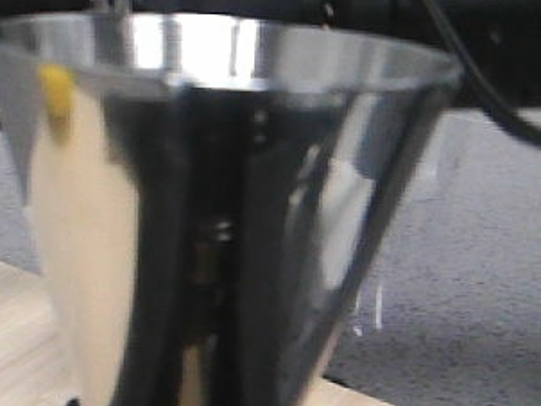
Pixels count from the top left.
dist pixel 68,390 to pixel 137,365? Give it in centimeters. about 20.5 cm
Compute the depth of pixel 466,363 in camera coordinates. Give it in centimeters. about 35.7 cm
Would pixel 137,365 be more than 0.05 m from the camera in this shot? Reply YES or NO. YES
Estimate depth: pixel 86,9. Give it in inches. about 7.8 in
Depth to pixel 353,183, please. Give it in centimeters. about 7.0 cm
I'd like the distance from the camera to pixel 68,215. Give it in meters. about 0.072 m
